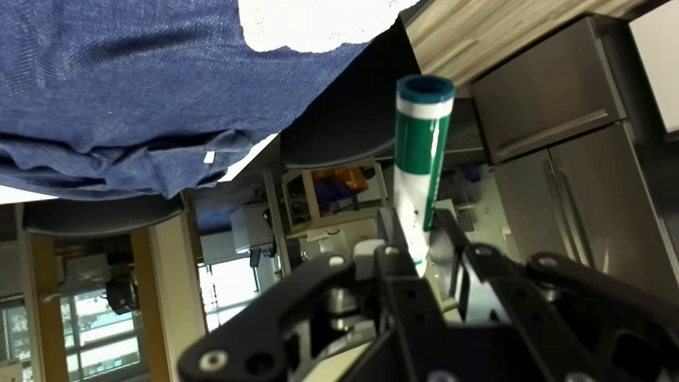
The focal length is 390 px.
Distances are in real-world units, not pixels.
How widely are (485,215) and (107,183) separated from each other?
243.01 inches

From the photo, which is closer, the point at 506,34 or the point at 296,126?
the point at 296,126

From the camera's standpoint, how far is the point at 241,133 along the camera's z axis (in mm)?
827

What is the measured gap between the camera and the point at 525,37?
2522 millimetres

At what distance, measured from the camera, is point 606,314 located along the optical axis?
105 mm

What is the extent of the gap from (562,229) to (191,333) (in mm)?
3207

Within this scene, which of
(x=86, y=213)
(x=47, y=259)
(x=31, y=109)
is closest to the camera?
(x=31, y=109)

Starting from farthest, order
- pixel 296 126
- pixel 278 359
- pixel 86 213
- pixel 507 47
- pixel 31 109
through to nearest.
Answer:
1. pixel 507 47
2. pixel 86 213
3. pixel 296 126
4. pixel 31 109
5. pixel 278 359

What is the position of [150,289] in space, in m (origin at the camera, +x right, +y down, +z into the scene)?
(-1.768, 0.904, 3.600)

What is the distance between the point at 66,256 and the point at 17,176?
206.32 inches

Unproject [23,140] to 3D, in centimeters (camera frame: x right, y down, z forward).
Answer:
(-52.7, -8.4, 64.4)

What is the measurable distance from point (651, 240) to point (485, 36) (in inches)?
60.91

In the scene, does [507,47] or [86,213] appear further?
[507,47]

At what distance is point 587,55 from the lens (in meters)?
2.371

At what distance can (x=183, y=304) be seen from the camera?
3605mm

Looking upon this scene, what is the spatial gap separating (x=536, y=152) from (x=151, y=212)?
251.7 centimetres

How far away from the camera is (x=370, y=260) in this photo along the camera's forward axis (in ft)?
0.424

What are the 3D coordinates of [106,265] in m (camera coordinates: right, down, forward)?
(-3.104, 0.973, 5.130)

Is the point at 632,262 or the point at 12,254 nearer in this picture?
the point at 632,262

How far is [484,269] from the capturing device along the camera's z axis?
4.58 inches

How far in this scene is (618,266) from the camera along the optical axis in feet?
8.048

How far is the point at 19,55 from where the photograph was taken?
1.417 feet

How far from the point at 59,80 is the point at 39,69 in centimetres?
3.1
